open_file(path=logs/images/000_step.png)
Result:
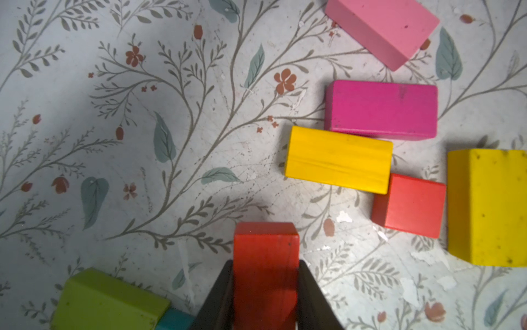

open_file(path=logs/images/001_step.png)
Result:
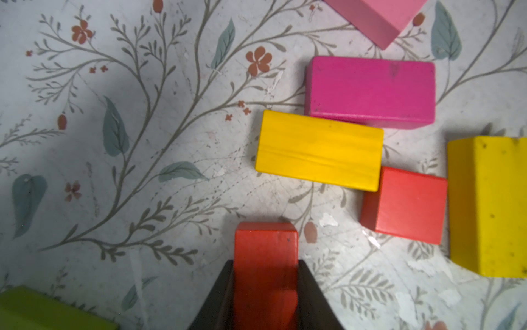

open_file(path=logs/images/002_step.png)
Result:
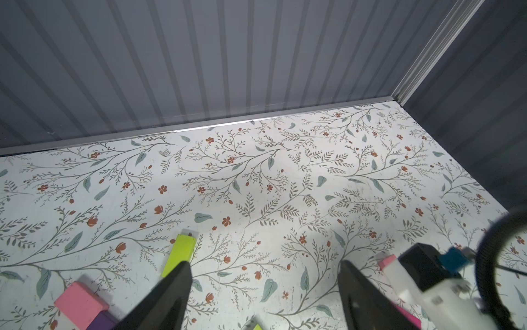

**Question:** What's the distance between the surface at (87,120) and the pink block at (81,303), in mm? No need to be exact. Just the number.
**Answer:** 353

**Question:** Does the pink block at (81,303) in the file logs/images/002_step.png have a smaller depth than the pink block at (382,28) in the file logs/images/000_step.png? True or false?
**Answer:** false

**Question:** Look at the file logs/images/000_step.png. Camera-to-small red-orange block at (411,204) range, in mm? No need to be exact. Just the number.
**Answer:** 103

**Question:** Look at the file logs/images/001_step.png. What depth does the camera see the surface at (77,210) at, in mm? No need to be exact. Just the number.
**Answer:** 101

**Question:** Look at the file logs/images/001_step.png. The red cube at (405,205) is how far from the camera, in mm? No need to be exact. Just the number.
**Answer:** 85

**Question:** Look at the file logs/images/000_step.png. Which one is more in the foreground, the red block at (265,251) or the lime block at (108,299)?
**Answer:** red block

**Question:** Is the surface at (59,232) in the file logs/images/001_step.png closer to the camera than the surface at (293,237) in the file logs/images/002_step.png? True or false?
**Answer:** true

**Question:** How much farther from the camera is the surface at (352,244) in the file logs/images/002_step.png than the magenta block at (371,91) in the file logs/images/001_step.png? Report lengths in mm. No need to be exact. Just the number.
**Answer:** 248

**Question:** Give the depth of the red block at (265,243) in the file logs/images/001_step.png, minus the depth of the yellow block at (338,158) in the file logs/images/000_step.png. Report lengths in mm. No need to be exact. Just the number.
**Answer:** -23

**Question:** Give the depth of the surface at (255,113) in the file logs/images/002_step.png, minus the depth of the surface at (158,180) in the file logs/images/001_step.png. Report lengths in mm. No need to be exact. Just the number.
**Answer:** 442

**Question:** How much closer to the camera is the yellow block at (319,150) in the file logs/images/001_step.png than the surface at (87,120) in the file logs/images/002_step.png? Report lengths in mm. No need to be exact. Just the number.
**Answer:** 329

